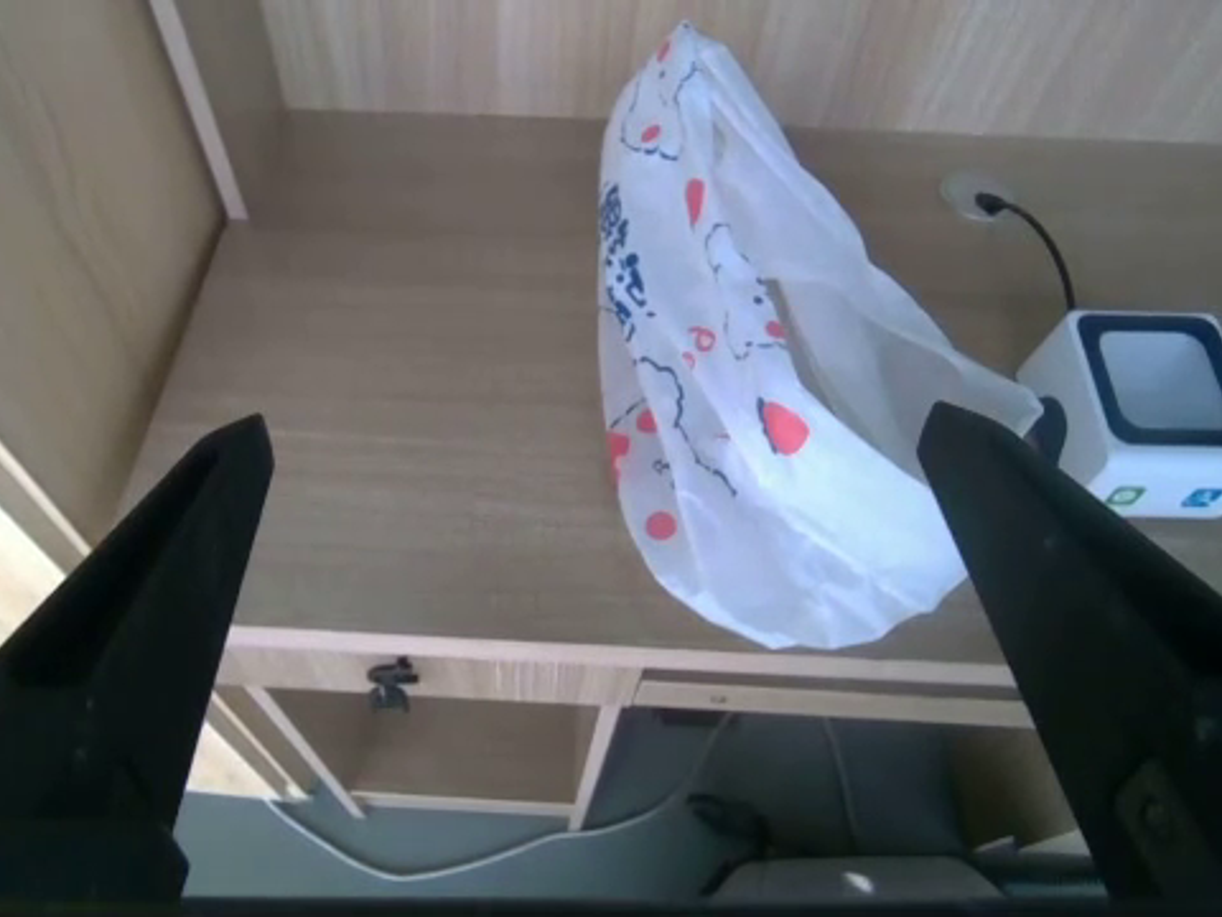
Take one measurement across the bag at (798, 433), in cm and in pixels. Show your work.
Physical span ≈ 29.1 cm
Edges: (599, 210), (943, 596)
Span in the image = sqrt((943 - 599)^2 + (596 - 210)^2) = 517 px
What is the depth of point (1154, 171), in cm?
68.8
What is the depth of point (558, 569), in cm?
47.6
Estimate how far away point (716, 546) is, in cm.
43.5
